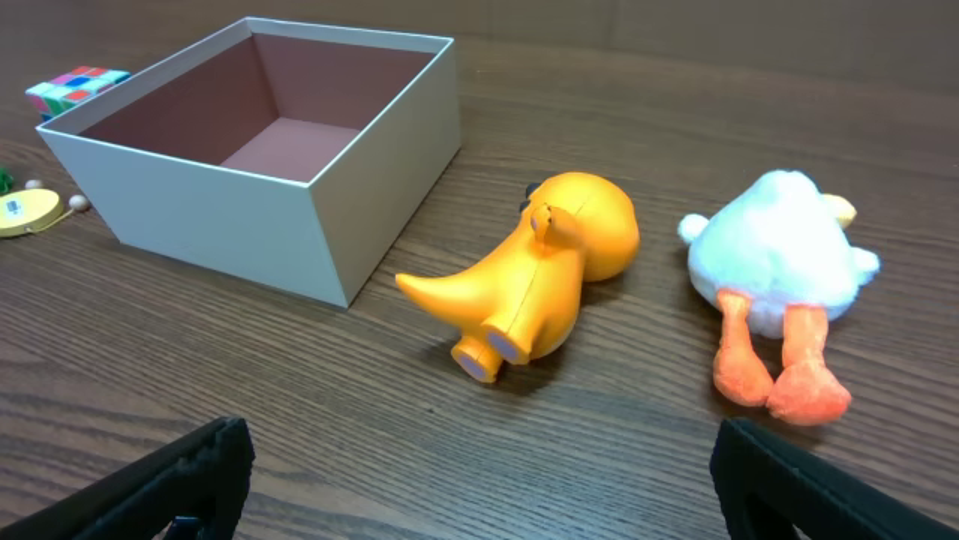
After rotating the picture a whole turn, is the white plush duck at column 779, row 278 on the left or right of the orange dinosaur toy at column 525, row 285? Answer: right
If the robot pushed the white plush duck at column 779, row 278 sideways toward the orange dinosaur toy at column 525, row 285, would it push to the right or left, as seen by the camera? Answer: left
